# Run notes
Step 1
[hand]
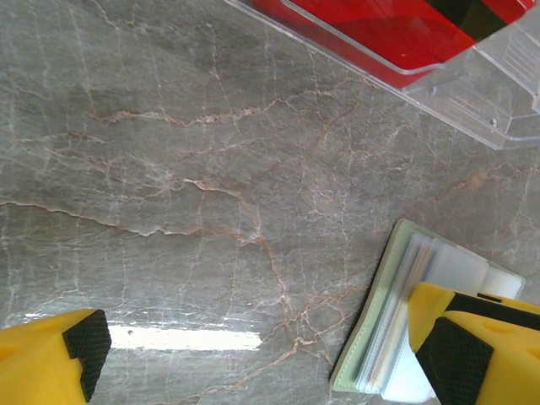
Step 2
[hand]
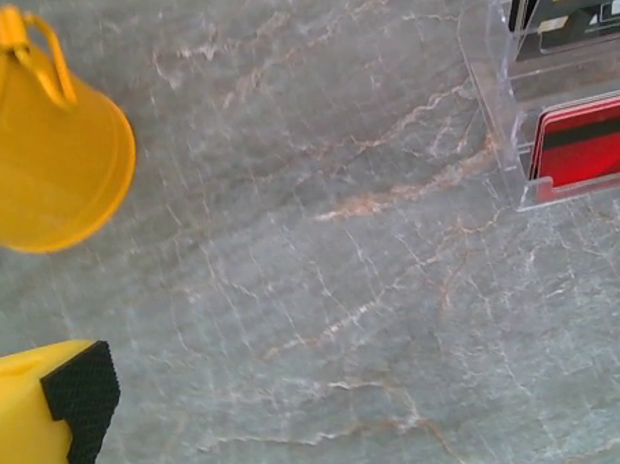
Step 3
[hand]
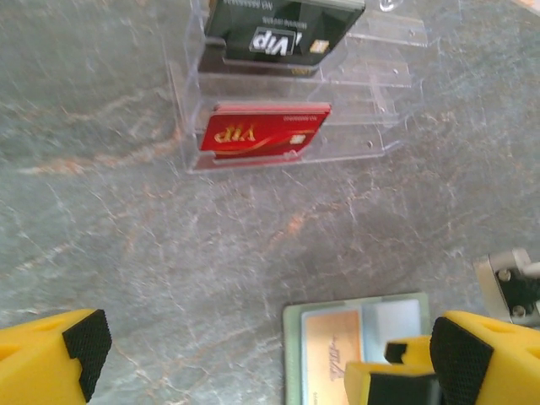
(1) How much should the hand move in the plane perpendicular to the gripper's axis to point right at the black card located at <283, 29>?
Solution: 0.6 cm right and 7.9 cm up to line up with the black card located at <283, 29>.
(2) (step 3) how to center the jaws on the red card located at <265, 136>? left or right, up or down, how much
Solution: Move the gripper 0.4 cm left and 1.4 cm up.
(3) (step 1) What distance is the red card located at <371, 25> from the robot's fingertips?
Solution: Around 11.5 cm to the red card located at <371, 25>.
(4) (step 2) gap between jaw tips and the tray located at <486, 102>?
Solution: About 20.8 cm from the tray located at <486, 102>.
